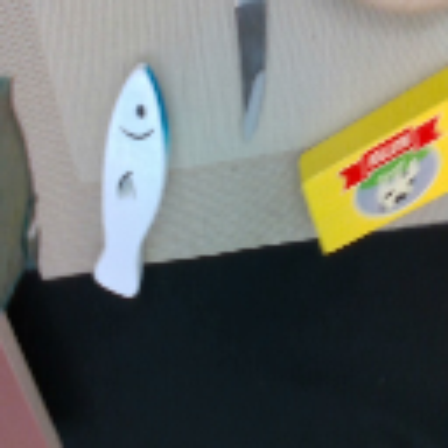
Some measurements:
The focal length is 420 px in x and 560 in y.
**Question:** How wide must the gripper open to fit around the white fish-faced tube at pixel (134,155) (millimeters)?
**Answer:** Around 30 millimeters.

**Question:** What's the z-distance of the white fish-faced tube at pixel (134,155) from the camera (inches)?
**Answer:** Around 8.5 inches.

